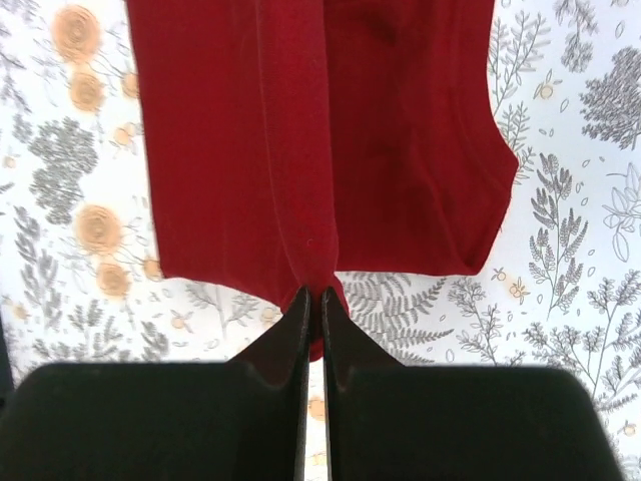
How far from the camera would you say the surface at (210, 313) is?
Answer:
311 millimetres.
Distance of the surface at (312, 257) from camera < 300 millimetres? Answer yes or no.
Answer:
Yes.
Tell me the distance from the viewpoint to the surface at (303, 87).
Answer:
126 millimetres.
For this image, is the surface at (512, 359) less than 140 millimetres away from the camera? Answer yes or no.
Answer:
No.
What's the z-distance of the surface at (48, 325) from the camera?
Answer:
337 millimetres.
Work out how far the surface at (210, 313) is from the surface at (313, 206).
Answer:
204 millimetres.
depth from camera for the surface at (313, 206)
Answer:
138 millimetres.
From this vantage point, how far off is the surface at (158, 168)?
Answer:
291 millimetres.
